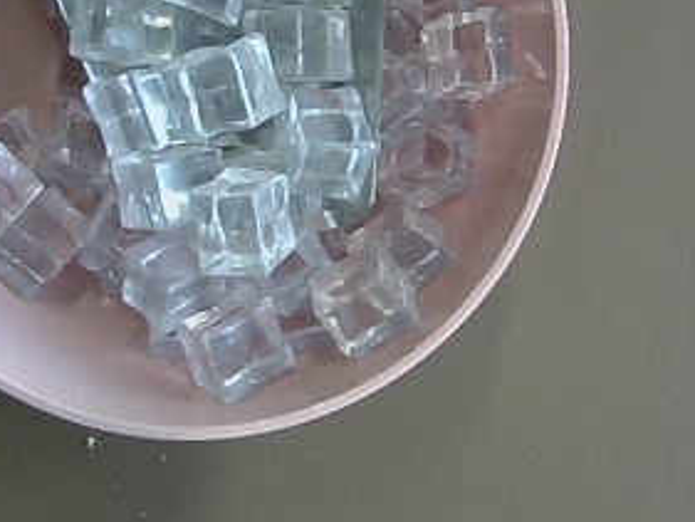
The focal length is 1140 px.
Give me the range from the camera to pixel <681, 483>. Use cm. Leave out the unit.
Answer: 39.9
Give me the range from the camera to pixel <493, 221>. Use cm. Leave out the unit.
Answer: 32.0
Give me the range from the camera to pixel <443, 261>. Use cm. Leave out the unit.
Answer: 33.1
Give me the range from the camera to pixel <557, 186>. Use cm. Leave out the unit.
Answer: 39.2
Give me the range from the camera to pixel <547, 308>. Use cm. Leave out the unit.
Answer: 39.6
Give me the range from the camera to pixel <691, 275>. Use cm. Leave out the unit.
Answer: 39.2
